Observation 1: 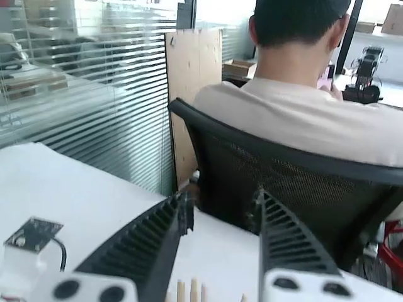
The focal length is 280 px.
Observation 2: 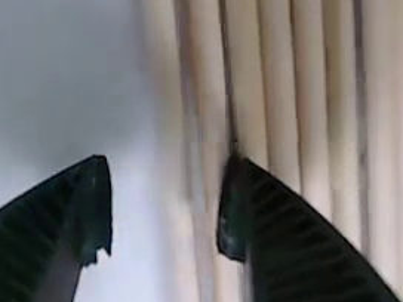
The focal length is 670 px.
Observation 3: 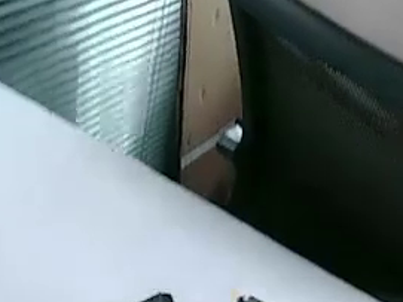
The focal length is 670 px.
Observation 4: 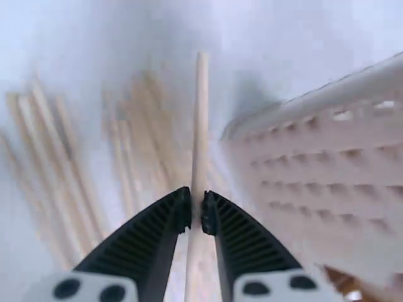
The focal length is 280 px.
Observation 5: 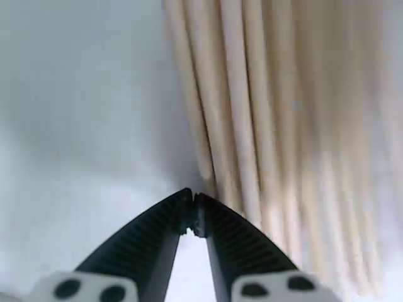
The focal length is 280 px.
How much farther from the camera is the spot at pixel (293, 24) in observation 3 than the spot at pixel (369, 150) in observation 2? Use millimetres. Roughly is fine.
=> 380 millimetres.
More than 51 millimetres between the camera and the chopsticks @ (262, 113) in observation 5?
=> Yes.
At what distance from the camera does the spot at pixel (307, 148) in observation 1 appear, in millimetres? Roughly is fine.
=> 488 millimetres.
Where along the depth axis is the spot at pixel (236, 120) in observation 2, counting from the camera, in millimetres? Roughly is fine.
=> 135 millimetres.
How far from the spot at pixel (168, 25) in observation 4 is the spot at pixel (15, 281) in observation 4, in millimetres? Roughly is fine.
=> 192 millimetres.
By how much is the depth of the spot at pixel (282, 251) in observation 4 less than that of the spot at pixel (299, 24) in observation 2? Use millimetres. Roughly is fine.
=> 40 millimetres.
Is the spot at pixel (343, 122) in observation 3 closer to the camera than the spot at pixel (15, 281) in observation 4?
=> No.
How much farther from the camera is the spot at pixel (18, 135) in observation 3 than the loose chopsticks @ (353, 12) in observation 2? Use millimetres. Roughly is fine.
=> 455 millimetres.
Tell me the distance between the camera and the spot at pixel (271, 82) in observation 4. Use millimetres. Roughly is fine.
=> 233 millimetres.
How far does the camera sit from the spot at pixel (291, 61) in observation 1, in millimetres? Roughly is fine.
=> 540 millimetres.
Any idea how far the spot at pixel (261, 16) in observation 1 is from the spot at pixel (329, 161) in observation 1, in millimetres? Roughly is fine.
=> 298 millimetres.
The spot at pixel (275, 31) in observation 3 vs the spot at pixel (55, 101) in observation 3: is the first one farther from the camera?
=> No.
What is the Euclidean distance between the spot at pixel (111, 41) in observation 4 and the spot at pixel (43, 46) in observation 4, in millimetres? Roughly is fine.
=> 41 millimetres.
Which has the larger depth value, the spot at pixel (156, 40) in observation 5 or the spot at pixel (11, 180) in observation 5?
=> The spot at pixel (11, 180) in observation 5.
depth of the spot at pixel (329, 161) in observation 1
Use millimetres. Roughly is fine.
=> 444 millimetres.
